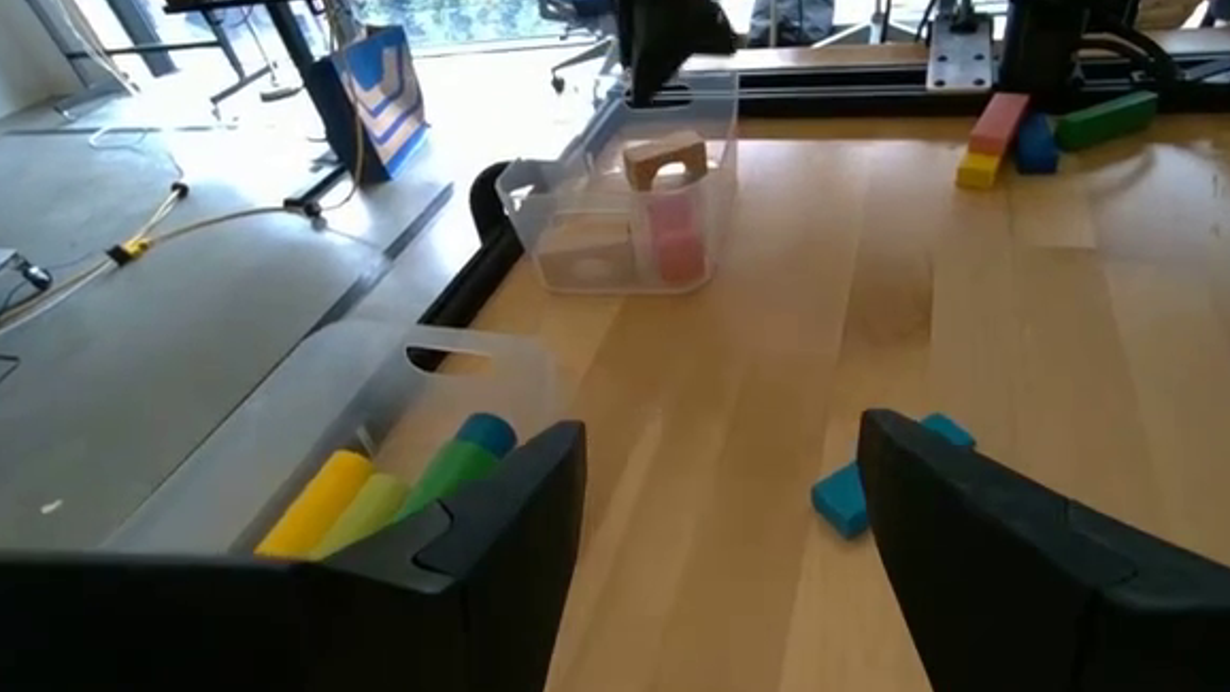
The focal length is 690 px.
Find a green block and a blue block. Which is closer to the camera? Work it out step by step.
Green block: at (1118, 118), depth ≈ 50.0 cm
Blue block: at (837, 495), depth ≈ 30.3 cm
Comparison: 30.3 < 50.0
Answer: blue block
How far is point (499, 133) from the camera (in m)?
2.905
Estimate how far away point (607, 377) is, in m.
0.404
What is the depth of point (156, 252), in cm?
254.7
